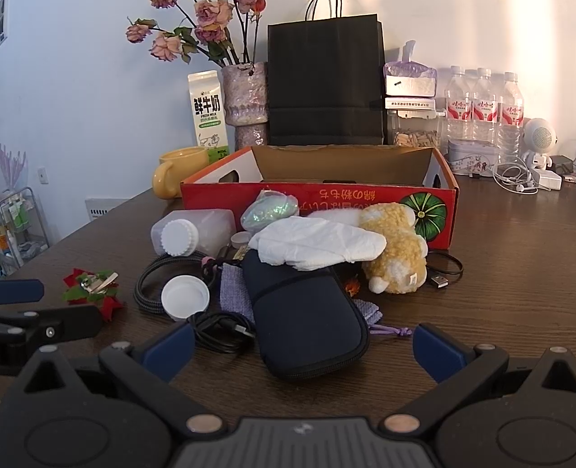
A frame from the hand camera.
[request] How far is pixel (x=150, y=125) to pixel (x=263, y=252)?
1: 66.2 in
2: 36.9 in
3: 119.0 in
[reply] 2: 36.9 in
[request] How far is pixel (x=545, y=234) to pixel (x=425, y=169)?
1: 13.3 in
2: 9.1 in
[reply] 2: 9.1 in
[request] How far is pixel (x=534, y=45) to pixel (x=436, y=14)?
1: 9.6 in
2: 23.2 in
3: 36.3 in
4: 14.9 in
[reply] 1: 9.6 in
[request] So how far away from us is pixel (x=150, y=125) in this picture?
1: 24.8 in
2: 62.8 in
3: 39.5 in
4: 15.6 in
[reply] 3: 39.5 in
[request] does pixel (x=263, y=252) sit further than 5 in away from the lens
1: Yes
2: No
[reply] 1: Yes
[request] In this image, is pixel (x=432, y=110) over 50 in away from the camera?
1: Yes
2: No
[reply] 2: No
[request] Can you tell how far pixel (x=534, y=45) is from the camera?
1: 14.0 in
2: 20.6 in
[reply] 2: 20.6 in
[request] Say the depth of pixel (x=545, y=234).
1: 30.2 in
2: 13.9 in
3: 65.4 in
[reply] 2: 13.9 in
